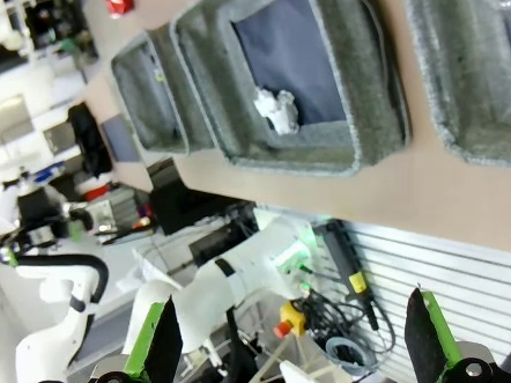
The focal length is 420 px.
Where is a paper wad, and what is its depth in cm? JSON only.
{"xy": [276, 109], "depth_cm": 52.7}
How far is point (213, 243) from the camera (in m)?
2.89
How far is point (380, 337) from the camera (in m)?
0.86
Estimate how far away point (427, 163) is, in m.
0.39
